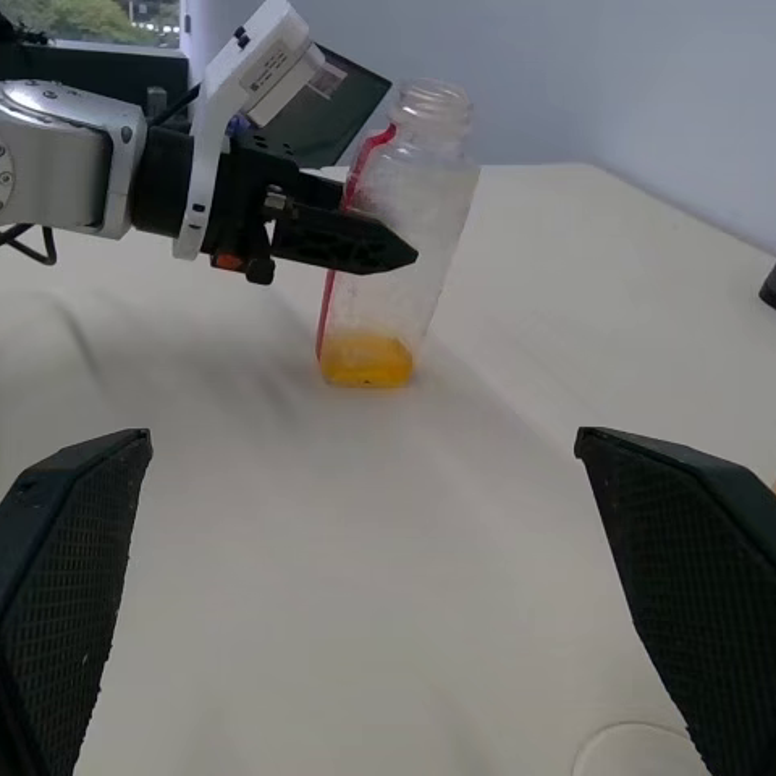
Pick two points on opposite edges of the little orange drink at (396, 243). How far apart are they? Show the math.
Real size ≈ 16.5 cm
Edge pixels: (360, 387), (437, 81)
Apparent size = √((437 - 360)² + (387 - 81)²) = 316 px
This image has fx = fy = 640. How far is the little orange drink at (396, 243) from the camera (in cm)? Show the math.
Depth = focal length · real size / apparent size = 640 · 16.5 / 316 = 33.4 cm
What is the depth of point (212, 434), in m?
0.322
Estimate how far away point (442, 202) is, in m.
0.313
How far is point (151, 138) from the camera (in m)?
0.294
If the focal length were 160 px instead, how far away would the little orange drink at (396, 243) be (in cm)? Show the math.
Depth = focal length · real size / apparent size = 160 · 16.5 / 316 = 8.4 cm
